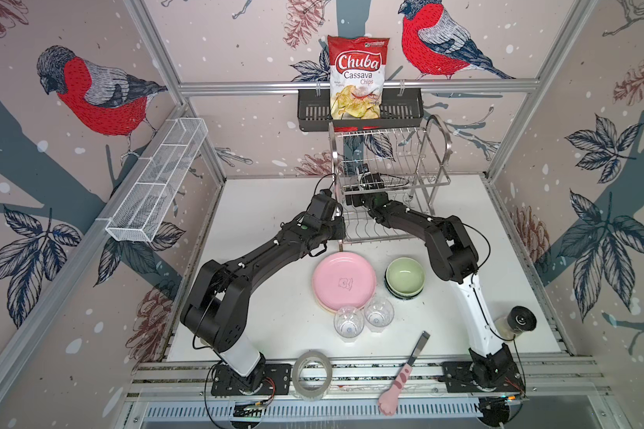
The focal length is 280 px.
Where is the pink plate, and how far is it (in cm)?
(342, 279), 90.8 cm
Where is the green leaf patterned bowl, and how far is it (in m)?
(403, 288), 0.876 m
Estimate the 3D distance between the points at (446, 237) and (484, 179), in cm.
71.4
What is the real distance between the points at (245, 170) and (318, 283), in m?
0.639
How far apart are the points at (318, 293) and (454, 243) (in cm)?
43.4
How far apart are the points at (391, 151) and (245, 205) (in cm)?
64.9
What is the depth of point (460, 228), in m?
0.653
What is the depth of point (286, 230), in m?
0.631
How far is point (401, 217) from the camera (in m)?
0.762
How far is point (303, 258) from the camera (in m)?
0.647
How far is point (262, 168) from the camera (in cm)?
125.8
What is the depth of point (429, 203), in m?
0.940
